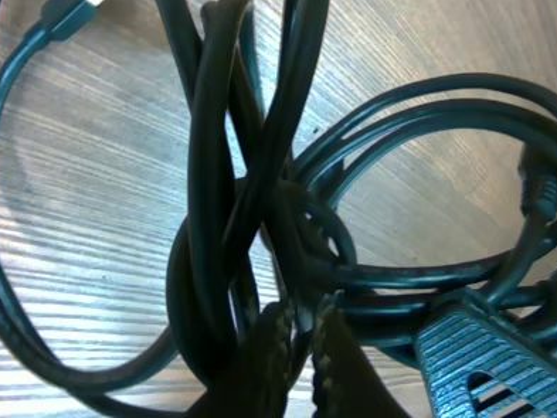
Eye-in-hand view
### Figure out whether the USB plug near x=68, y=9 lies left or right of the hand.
left

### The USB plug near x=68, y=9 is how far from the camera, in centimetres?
approximately 15.6cm

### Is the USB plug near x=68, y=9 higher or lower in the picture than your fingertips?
higher

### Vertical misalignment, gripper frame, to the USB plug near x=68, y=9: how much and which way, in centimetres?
up 5.1cm

